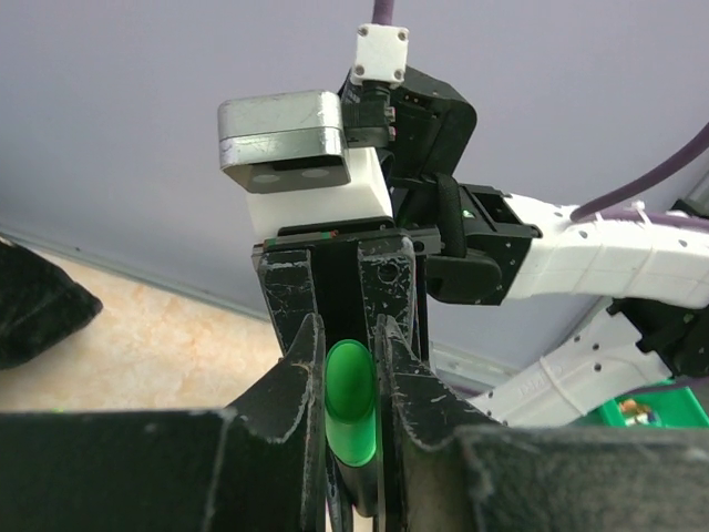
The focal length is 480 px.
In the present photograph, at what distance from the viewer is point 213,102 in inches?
24.56

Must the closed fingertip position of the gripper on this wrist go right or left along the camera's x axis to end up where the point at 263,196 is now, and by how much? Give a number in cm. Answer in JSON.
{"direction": "left", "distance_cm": 3.6}

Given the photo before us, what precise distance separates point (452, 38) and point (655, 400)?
0.770 metres

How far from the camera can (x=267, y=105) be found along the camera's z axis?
0.515 feet

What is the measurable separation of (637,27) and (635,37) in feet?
0.035

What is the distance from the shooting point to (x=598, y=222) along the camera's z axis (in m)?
0.332

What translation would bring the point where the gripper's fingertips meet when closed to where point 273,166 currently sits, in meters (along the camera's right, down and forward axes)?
(-0.027, -0.052, 0.010)

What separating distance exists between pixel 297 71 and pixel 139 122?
23.1cm

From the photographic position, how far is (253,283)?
78.5 cm

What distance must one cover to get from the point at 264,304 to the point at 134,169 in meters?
0.276

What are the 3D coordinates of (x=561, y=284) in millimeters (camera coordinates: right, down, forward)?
(141, 12, 326)

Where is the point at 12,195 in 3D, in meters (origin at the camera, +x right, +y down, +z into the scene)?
(-0.517, -0.107, 0.717)

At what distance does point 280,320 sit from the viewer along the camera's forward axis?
191mm

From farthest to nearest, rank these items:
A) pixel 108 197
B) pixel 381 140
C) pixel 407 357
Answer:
1. pixel 108 197
2. pixel 381 140
3. pixel 407 357

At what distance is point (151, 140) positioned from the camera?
0.658m

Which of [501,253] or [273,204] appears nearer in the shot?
[273,204]

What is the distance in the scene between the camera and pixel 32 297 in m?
0.447

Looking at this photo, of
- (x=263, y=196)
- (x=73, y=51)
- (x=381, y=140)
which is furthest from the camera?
(x=73, y=51)

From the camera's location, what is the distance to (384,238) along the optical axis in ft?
0.632

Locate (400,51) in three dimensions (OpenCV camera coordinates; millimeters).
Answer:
(16, -75, 166)

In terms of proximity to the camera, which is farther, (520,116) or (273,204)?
(520,116)

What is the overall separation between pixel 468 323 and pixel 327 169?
0.688 m

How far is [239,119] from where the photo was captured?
0.514 feet

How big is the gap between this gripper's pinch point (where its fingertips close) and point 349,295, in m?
0.050

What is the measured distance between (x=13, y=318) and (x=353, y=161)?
1.328ft

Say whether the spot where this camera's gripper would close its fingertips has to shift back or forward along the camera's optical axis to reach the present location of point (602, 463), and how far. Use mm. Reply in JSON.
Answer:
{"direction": "back", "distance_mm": 117}

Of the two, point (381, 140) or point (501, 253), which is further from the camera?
point (501, 253)
